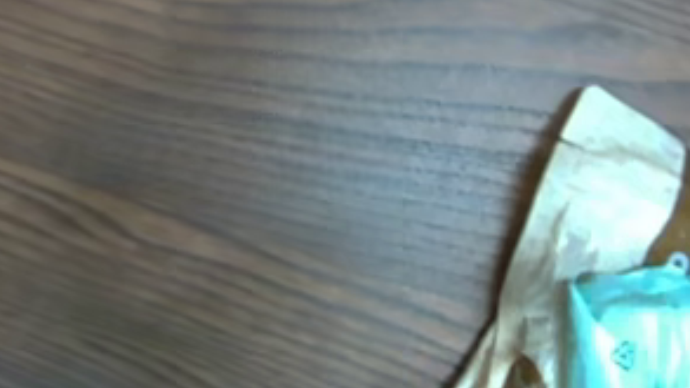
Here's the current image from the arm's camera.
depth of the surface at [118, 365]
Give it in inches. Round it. 11 inches
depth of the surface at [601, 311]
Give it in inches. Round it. 10 inches
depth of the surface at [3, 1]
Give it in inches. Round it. 11 inches
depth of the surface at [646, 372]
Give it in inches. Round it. 10 inches
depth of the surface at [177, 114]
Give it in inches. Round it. 11 inches
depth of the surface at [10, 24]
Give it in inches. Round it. 11 inches
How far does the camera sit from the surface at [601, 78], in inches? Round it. 12 inches
